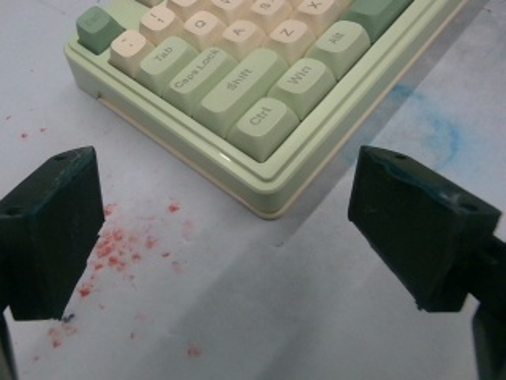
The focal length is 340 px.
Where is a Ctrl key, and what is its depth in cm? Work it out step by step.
Position in the image: (261, 130)
Endpoints: (242, 149), (286, 106)
Apparent span = sqrt((286 - 242)^2 + (149 - 106)^2) = 62 px
Actual span: about 2.2 cm
Distance = focal length * actual span / apparent span = 340 * 2.2 / 62 = 12.1 cm
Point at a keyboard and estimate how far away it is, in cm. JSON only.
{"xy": [249, 81], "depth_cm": 13.3}
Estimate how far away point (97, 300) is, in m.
0.138
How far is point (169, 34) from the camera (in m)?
0.159
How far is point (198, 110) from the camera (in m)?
0.136
